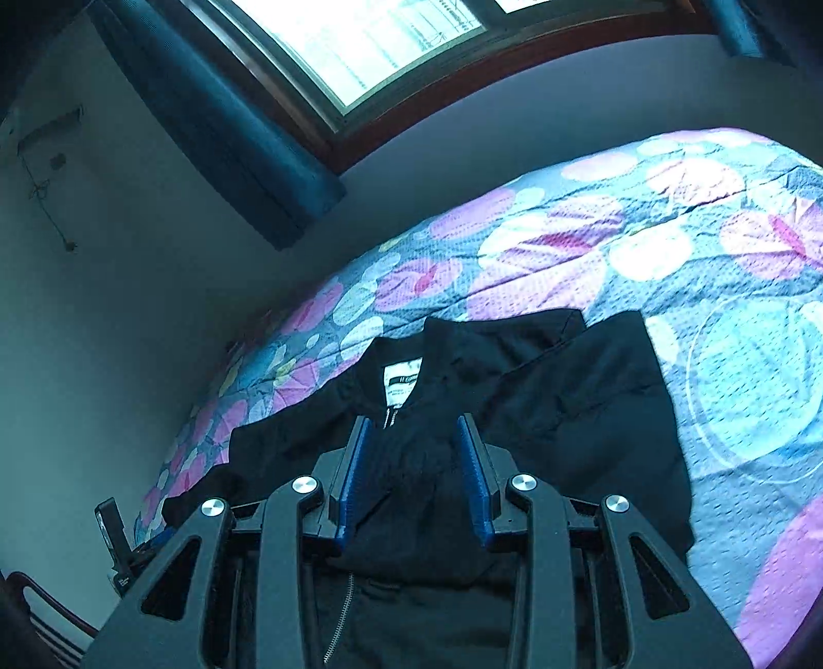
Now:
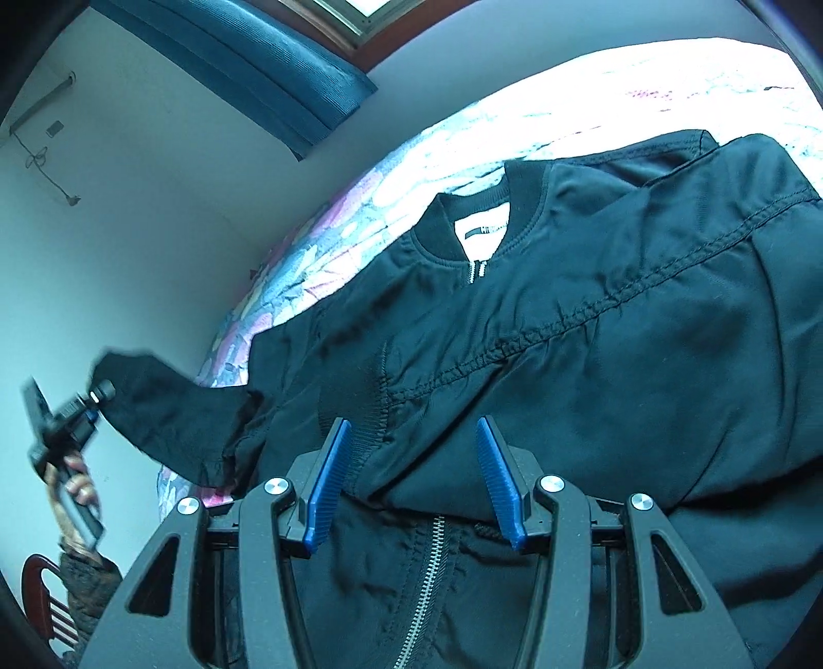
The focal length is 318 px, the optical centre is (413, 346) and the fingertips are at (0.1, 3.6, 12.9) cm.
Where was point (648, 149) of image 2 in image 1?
[527, 325]
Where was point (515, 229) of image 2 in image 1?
[421, 385]
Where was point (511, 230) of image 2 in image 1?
[418, 385]
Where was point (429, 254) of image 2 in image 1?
[363, 394]
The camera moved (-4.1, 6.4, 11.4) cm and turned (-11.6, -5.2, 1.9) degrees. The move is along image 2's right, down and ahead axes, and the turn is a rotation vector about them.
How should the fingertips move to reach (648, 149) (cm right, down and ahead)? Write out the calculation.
Match in image 1: (527, 325)
Lens distortion: too large to triangulate
Depth: about 15.5 cm
Right of the camera: about 18.0 cm
Down from the camera: about -15.1 cm
From the fingertips = (right, down, depth) - fingertips = (18.0, -15.1, 15.5) - (0.1, 3.6, 12.9) = (17.9, -18.7, 2.6) cm
Would the fingertips close on that exact spot? no
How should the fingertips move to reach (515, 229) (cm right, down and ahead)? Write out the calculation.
Match in image 1: (421, 385)
Lens distortion: too large to triangulate
Depth: about 22.8 cm
Right of the camera: about 8.0 cm
Down from the camera: about -9.2 cm
From the fingertips = (right, down, depth) - fingertips = (8.0, -9.2, 22.8) - (0.1, 3.6, 12.9) = (7.9, -12.8, 9.9) cm
Would the fingertips close on that exact spot? no
